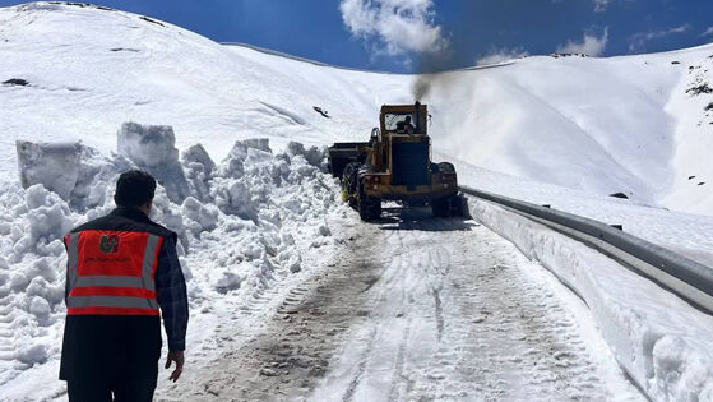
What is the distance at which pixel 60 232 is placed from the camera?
648cm

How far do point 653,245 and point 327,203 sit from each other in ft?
32.9

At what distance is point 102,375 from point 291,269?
17.7ft

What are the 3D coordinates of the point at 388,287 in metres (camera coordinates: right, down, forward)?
(0.42, 1.14, 7.22)

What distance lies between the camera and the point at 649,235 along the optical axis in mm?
11028

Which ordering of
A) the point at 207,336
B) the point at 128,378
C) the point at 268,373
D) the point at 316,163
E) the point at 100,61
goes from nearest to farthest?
the point at 128,378 → the point at 268,373 → the point at 207,336 → the point at 316,163 → the point at 100,61

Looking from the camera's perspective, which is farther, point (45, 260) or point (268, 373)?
point (45, 260)

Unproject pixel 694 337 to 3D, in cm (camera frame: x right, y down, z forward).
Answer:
(214, 86, 348)

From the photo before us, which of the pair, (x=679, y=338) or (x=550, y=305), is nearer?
(x=679, y=338)

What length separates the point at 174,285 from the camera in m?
2.89

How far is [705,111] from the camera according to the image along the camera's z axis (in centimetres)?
5119

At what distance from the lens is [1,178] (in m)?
8.24

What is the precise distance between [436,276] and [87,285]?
18.6 ft

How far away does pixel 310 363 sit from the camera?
4800 millimetres

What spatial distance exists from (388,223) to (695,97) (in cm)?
5483

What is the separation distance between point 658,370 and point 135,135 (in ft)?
29.4

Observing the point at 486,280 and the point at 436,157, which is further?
the point at 436,157

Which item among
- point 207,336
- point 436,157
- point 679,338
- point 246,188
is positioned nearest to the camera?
point 679,338

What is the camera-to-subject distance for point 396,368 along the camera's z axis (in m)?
4.61

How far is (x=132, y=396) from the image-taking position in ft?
8.99

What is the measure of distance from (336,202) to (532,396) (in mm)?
11636

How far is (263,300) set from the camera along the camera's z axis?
6708mm

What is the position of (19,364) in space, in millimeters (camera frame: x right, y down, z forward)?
(-2813, 1364, 4602)
